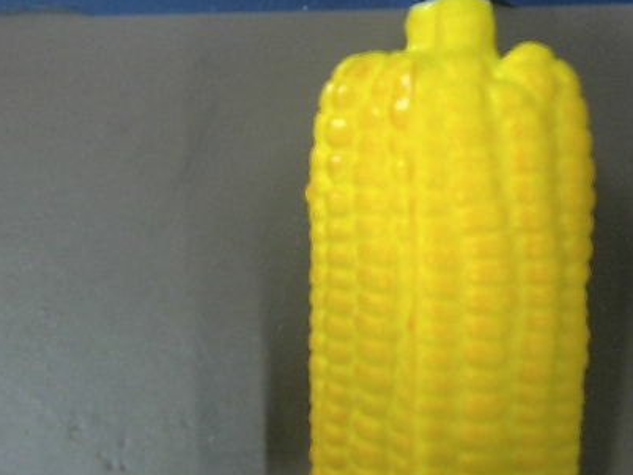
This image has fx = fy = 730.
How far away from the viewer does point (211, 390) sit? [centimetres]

16.3 centimetres.

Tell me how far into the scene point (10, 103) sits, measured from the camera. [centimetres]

16.0 centimetres.

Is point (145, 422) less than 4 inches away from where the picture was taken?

Nope.

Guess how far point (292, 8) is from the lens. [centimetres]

15.5 centimetres.

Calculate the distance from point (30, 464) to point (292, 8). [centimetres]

11.5 centimetres.

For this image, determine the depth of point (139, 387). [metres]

0.164 metres.

